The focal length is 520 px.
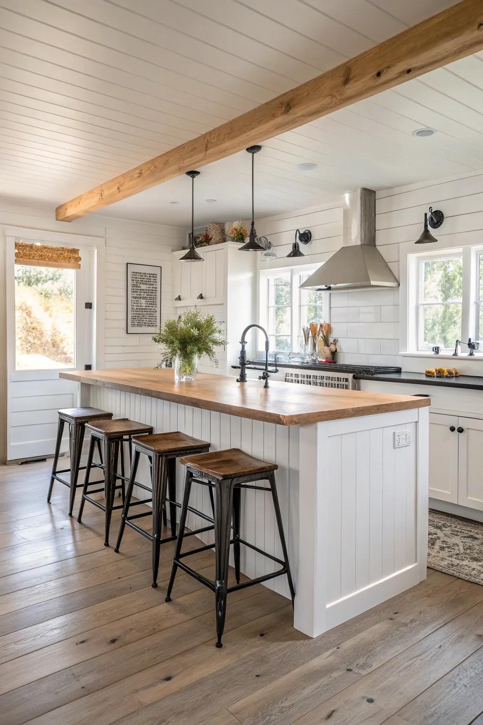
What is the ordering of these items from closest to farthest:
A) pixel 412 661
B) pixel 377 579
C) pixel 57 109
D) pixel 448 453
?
1. pixel 412 661
2. pixel 377 579
3. pixel 57 109
4. pixel 448 453

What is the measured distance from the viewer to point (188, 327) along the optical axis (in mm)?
3492

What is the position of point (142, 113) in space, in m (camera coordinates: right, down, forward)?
(-0.60, -1.50, 3.14)

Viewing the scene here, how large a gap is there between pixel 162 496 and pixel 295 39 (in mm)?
2321

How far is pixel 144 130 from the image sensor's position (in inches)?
133

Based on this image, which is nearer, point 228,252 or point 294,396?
point 294,396

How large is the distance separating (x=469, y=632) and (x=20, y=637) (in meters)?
1.95

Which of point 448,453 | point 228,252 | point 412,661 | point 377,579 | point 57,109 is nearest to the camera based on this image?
point 412,661

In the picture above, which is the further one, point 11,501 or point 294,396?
point 11,501

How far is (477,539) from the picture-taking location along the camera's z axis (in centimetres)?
334

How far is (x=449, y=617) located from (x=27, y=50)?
3.31 meters

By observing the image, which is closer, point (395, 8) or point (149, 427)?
point (395, 8)

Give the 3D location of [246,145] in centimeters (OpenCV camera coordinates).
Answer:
(3, -134, 322)

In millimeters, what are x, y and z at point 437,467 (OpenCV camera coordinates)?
(1438, 773, 3820)

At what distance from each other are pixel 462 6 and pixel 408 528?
233 centimetres

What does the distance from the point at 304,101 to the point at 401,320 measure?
247cm

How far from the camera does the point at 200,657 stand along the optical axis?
2102mm

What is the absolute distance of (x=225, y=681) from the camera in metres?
1.95

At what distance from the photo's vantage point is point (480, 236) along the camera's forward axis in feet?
13.5

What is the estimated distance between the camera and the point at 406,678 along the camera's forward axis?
6.47 ft

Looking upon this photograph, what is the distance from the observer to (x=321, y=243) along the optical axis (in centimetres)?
535

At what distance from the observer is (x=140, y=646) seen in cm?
217

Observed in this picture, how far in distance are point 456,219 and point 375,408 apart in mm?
2579
